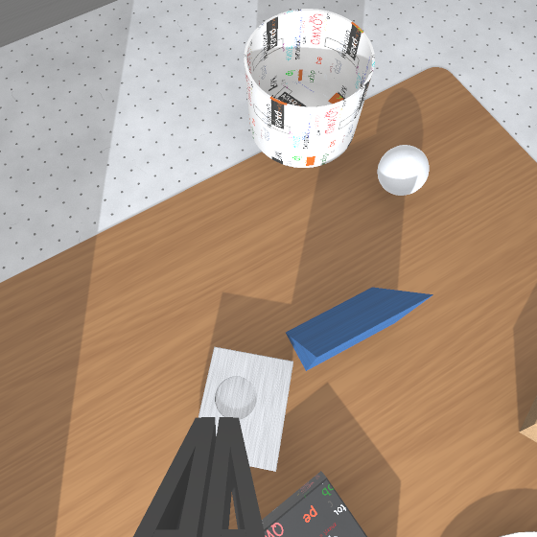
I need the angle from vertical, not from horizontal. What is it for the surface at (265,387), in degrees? Roughly 90 degrees
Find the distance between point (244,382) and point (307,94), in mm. Roughly 266 mm
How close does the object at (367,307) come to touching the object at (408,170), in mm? Roughly 79 mm
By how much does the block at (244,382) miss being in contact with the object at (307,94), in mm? Roughly 167 mm
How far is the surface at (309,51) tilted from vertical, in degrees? Roughly 1 degree
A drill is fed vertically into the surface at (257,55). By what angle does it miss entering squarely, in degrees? Roughly 90 degrees
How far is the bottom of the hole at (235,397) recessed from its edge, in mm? Roughly 4 mm
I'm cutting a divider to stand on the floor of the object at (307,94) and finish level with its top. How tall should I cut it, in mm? Roughly 71 mm
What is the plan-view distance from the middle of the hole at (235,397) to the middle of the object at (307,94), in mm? Roughly 246 mm
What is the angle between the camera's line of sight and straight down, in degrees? Roughly 20 degrees
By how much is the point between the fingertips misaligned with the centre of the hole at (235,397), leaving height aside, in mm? Roughly 19 mm
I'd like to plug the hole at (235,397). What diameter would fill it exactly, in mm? Roughly 28 mm
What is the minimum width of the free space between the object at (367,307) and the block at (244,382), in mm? Roughly 7 mm
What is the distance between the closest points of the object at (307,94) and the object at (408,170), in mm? Roughly 33 mm
